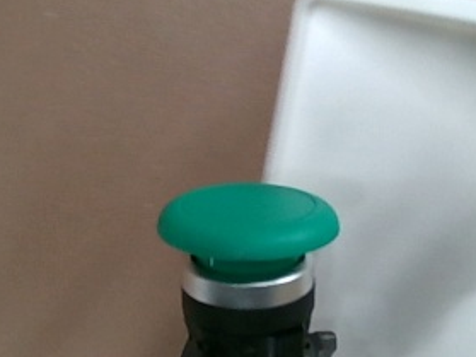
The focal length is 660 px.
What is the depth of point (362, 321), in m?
0.266
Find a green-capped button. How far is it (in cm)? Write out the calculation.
Pixel: (248, 231)
Opposite edges: (159, 232), (336, 232)
Size in the image = 336 - 159 = 177 px
Physical size ≈ 3.9 cm
Distance from the camera = focal length × physical size / size in the image = 660 × 3.9 / 177 = 14.5 cm
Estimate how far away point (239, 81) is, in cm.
25.6
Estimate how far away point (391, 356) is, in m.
0.266
